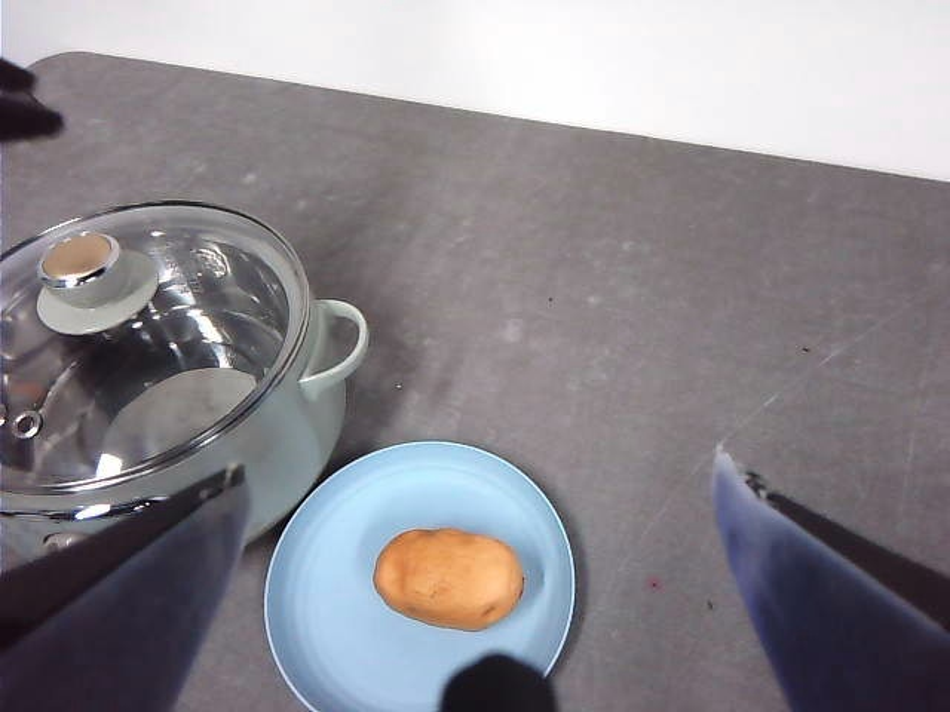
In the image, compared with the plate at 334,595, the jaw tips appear higher.
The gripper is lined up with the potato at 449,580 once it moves 22 millimetres left and 201 millimetres down.
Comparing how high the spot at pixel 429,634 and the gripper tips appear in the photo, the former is lower.
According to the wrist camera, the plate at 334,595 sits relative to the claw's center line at 241 millimetres down.
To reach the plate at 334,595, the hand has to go left.
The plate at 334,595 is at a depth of 450 millimetres.
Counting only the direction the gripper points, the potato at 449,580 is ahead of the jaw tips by 212 millimetres.
